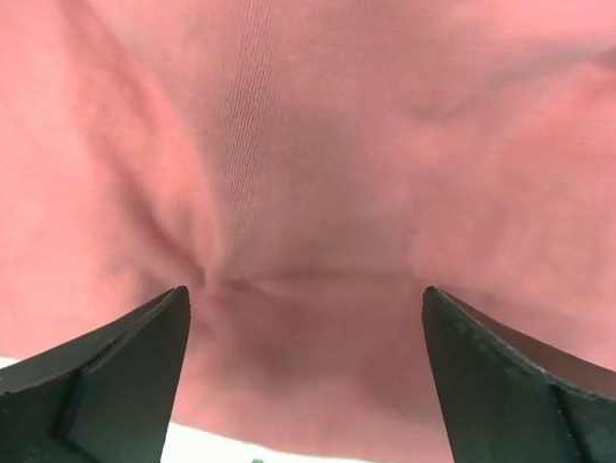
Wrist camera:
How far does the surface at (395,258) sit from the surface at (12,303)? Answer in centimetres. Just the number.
15.3
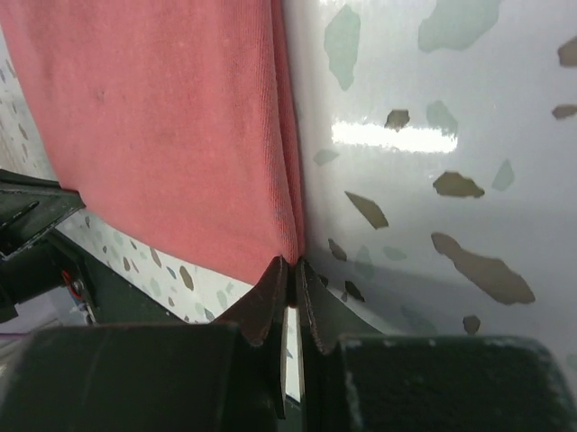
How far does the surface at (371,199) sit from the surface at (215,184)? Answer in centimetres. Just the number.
7.8
